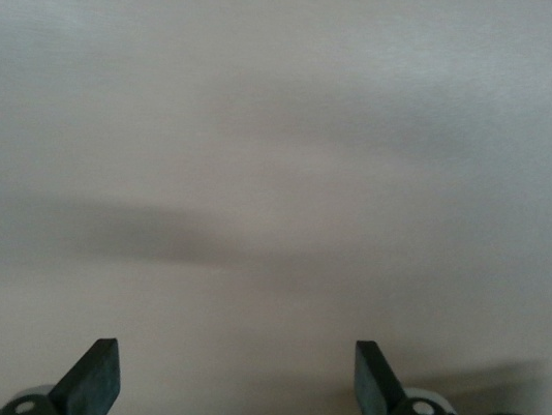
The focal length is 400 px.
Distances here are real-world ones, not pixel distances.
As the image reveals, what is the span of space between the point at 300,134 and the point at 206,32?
2.83 inches

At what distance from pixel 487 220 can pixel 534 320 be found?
9.3 cm

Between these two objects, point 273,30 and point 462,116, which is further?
point 462,116

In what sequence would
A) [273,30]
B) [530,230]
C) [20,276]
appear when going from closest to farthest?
[273,30], [20,276], [530,230]

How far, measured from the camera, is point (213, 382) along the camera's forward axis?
0.897 feet

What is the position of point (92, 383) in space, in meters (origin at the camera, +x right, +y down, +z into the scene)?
(-0.060, 0.057, 0.126)

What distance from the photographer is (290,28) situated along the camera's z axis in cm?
20.6

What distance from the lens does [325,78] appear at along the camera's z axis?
0.216m

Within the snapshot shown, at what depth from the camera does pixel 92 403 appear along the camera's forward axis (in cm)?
12.6

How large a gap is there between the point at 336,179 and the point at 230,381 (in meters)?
0.157

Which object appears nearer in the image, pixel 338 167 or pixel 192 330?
pixel 338 167

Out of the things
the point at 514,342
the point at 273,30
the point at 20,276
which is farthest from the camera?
the point at 514,342

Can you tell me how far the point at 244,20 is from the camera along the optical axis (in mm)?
202

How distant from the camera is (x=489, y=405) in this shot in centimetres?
31.1

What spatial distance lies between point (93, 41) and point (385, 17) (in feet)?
0.489

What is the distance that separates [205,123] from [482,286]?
0.690 ft

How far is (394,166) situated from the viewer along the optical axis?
23.7 centimetres

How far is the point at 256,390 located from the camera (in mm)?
280

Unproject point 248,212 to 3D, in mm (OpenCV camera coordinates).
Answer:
(-16, 3, 236)

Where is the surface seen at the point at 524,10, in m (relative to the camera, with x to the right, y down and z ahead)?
(0.132, -0.104, 0.217)

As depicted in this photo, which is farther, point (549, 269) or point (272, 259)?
point (549, 269)

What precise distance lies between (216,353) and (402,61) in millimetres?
212

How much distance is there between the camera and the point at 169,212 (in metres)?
0.230
